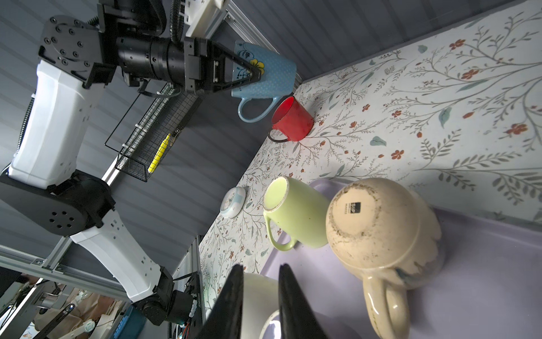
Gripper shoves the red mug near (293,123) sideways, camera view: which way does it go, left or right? Right.
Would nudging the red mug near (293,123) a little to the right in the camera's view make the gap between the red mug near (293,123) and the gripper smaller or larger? Larger.
